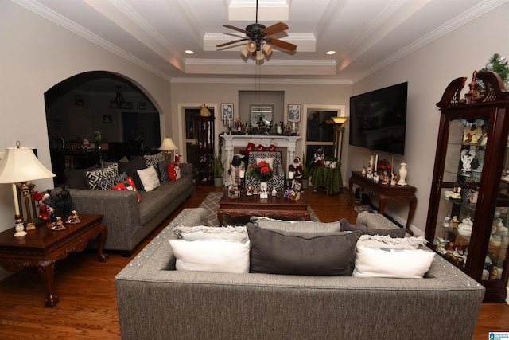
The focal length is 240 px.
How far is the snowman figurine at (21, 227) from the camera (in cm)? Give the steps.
Edge pixels: (20, 218), (20, 237)
Physical span: about 15.4 cm
Span in pixels = 237 - 218 = 19 px
Depth = focal length * physical span / span in pixels = 240 * 15.4 / 19 = 194.5 cm
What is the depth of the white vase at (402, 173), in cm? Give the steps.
Edge pixels: (402, 162), (402, 186)
Physical span: about 32.8 cm
Span in pixels = 186 - 162 = 24 px
Depth = focal length * physical span / span in pixels = 240 * 32.8 / 24 = 328.0 cm
